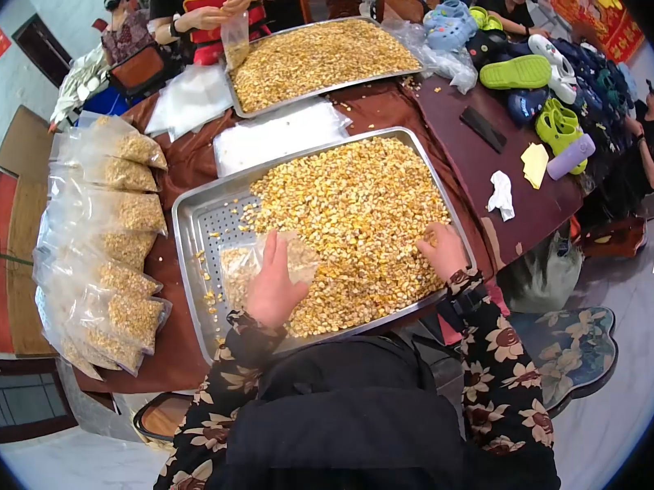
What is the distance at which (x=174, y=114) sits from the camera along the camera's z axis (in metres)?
0.587

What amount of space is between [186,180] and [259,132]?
22.4cm

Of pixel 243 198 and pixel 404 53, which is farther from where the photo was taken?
pixel 404 53

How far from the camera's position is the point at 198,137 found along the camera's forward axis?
576 millimetres

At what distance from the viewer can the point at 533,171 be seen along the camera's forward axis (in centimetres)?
56.9

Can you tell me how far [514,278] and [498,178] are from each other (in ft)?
1.992

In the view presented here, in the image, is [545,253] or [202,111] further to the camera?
[545,253]

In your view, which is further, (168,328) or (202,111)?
(202,111)

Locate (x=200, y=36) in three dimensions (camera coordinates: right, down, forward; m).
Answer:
(-0.425, -0.714, 0.558)

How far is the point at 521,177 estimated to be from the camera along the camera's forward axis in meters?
0.571

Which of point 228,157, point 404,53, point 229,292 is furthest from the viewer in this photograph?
point 404,53

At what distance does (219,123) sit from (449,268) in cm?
63.7

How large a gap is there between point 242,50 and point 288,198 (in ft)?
1.609

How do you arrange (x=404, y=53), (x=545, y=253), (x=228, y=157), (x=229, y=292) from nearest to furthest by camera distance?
(x=229, y=292) < (x=228, y=157) < (x=404, y=53) < (x=545, y=253)

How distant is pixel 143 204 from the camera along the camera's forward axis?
48.1cm

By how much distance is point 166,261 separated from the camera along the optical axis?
0.530 meters

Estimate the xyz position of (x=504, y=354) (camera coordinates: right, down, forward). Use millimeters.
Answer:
(255, 159, 270)

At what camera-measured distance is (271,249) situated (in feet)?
1.196

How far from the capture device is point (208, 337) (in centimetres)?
45.7

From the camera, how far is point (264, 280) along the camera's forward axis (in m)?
0.321

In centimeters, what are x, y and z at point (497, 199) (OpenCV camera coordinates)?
(43.9, -10.9, 52.9)

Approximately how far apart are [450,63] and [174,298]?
1.069 meters

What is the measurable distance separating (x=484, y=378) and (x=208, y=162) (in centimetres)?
73.0
